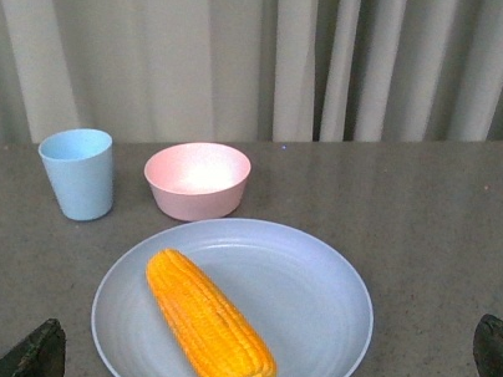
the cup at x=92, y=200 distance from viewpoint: 54cm
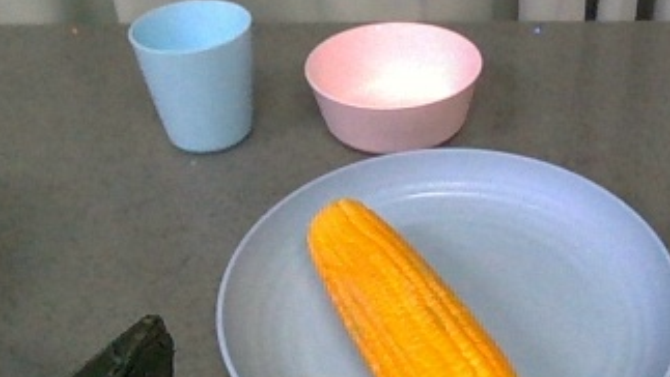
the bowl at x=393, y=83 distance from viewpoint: 61cm
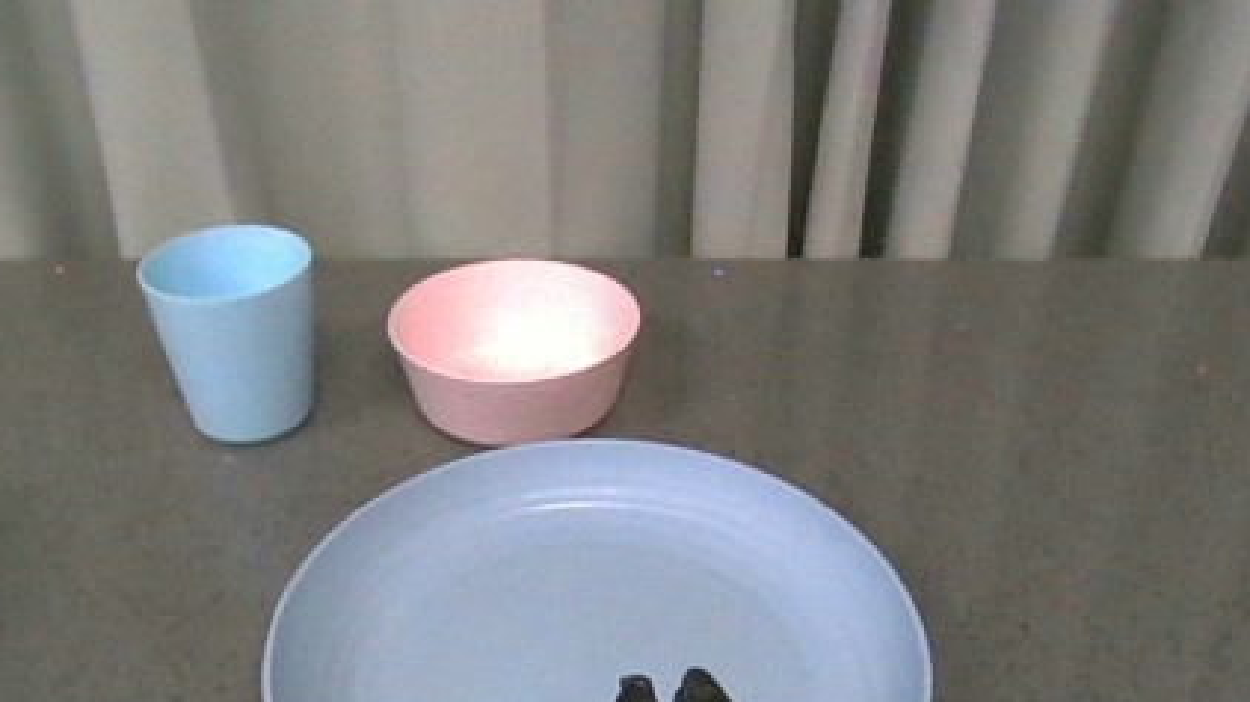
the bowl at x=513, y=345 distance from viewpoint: 61cm
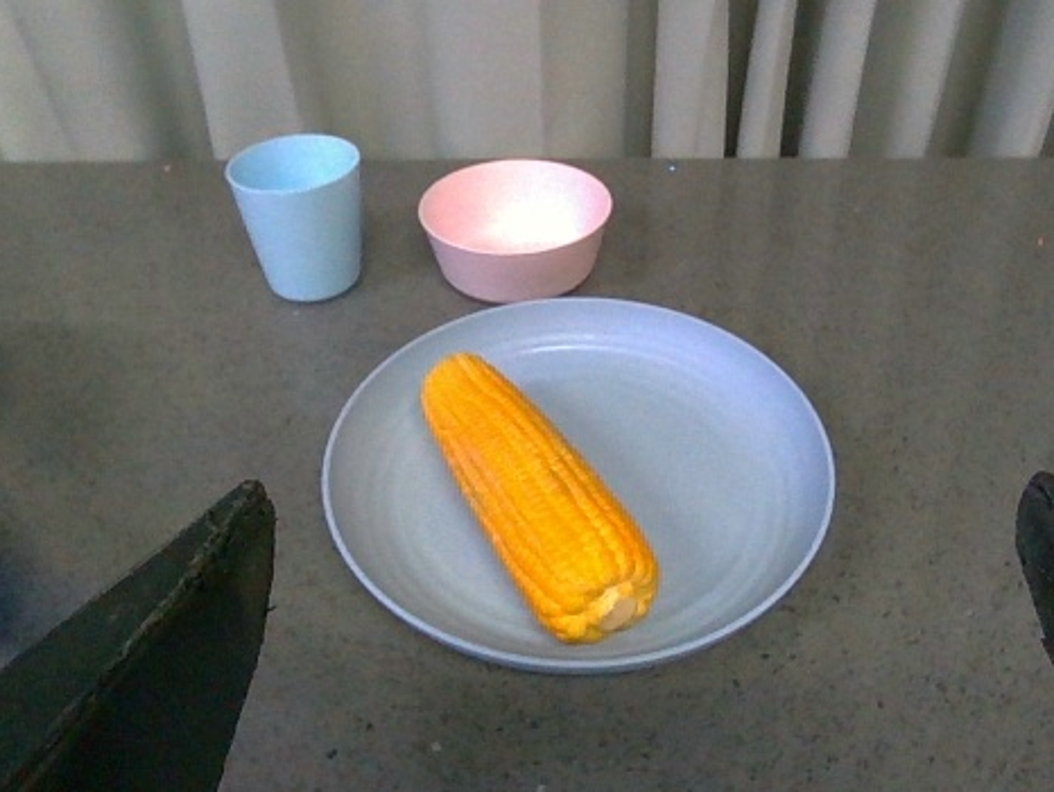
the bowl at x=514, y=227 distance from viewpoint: 61cm
